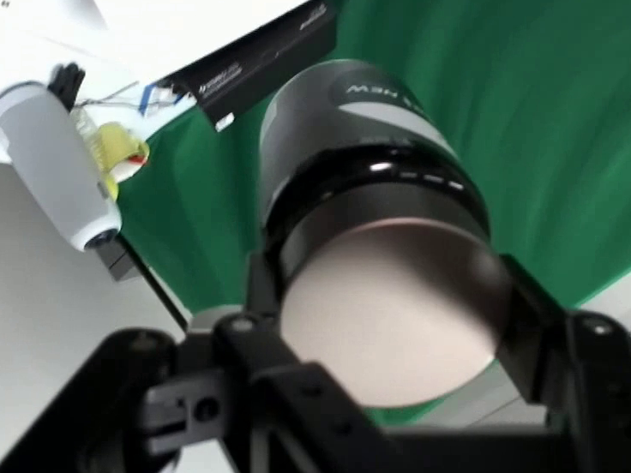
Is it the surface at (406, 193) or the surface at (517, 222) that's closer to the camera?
The surface at (406, 193) is nearer the lens.
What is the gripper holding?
A dark container with a pale pinkish end
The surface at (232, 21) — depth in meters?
The camera is 0.703 metres from the surface at (232, 21).
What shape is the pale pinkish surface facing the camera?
It is round.
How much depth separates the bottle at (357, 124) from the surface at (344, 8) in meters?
0.974 metres.
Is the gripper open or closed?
It is partly open, with its fingers closed around an object.
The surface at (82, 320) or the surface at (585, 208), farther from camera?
the surface at (82, 320)
